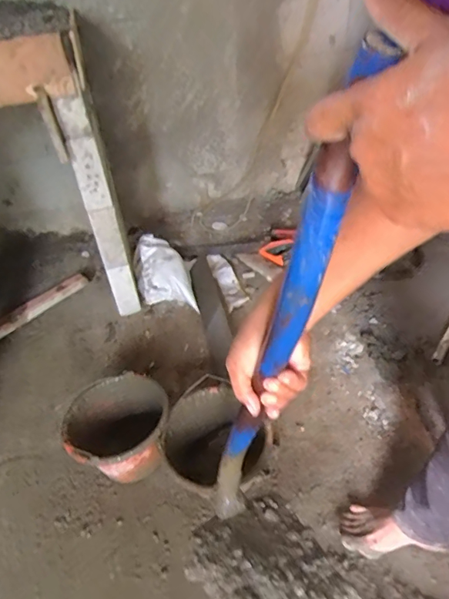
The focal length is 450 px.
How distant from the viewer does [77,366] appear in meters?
1.316

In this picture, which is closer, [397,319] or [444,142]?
[444,142]

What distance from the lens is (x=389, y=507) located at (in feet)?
3.057

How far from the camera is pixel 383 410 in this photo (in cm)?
112.6

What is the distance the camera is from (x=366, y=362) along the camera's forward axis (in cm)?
124.3

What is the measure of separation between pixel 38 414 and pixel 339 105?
1167 mm

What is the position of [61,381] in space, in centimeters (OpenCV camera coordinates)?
(-46.1, 23.2, 127.2)

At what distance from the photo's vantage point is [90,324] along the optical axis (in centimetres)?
143.3

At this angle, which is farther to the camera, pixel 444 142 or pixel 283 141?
pixel 283 141

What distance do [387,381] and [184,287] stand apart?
0.670 metres

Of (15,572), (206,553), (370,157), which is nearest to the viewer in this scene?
(370,157)

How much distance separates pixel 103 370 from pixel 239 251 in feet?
2.143

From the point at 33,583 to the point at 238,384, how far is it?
71.3cm

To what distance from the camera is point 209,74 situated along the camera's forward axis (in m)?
1.589

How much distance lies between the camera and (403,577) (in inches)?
33.71

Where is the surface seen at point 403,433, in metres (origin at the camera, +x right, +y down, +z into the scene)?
(0.424, 0.317, 1.072)

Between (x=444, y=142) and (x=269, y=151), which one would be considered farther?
(x=269, y=151)

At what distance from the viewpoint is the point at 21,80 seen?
95.4 cm

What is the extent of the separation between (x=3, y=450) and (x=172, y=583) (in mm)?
526

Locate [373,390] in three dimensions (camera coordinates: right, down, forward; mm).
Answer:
(388, 237, 1172)

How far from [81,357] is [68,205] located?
0.738 meters

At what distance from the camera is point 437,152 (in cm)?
21.4

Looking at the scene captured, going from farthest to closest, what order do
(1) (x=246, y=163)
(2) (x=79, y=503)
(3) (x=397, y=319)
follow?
(1) (x=246, y=163)
(3) (x=397, y=319)
(2) (x=79, y=503)
